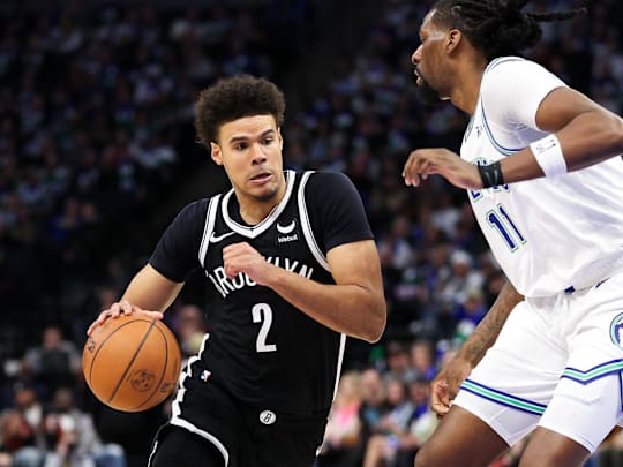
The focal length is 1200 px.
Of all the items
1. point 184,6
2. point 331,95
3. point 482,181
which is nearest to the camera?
point 482,181

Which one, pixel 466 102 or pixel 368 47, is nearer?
pixel 466 102

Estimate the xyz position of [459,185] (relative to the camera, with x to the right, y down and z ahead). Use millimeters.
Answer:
(477, -156, 3865)

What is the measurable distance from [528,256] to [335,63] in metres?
18.8

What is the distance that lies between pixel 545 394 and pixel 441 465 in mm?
474

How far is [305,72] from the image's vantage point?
23.3 meters

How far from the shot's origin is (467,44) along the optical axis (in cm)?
458

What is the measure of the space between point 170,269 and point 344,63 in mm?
17200

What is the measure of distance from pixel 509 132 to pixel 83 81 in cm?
1937

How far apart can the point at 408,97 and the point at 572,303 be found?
15.4 metres

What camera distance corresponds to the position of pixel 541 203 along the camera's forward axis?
4330 millimetres

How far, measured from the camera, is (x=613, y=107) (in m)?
16.3

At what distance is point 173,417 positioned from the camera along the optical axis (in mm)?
4838

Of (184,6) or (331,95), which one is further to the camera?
(184,6)

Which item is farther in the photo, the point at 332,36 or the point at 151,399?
the point at 332,36

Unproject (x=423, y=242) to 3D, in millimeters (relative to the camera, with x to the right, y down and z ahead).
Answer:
(1456, 119, 15562)

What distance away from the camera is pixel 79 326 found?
16.5 meters

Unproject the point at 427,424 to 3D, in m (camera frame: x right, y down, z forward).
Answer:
(1.09, 1.80, 11.31)

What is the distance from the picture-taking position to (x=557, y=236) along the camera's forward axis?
170 inches

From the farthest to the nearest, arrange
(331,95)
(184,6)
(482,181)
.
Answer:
1. (184,6)
2. (331,95)
3. (482,181)

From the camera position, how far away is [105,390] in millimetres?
4858

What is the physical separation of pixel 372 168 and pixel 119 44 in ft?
25.6

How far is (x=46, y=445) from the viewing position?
45.2ft
